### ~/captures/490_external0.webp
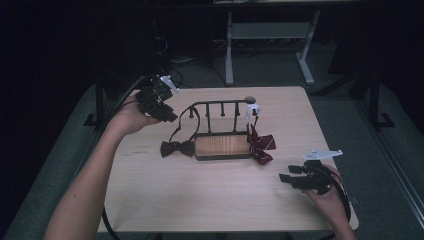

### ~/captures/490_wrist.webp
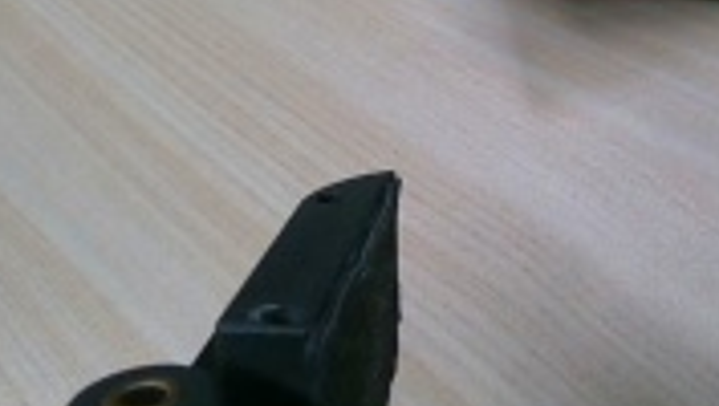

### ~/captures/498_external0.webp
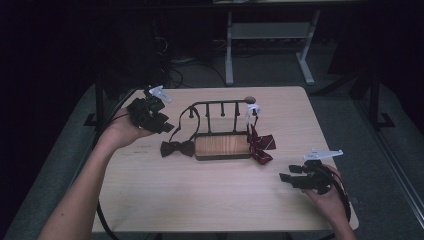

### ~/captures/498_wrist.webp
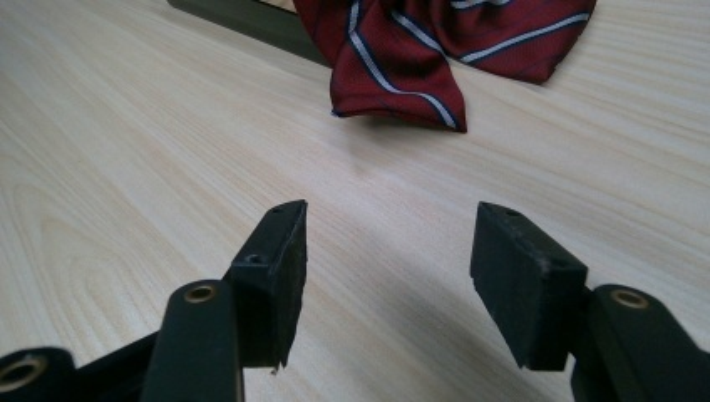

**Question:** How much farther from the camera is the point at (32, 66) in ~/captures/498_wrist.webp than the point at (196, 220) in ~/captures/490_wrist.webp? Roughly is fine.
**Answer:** 4 inches.

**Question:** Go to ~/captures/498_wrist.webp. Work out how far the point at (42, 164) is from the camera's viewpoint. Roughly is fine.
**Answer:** About 9 inches.

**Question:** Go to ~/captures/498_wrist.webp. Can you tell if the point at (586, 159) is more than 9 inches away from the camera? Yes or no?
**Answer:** No.

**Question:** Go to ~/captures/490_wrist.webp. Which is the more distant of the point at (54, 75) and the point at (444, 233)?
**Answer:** The point at (54, 75).

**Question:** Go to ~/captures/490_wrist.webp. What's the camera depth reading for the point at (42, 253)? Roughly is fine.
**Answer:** About 7 inches.

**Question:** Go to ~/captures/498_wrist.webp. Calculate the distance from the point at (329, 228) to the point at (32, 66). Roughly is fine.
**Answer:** About 11 inches.

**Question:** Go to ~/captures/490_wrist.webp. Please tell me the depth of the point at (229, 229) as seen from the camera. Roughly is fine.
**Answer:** About 7 inches.

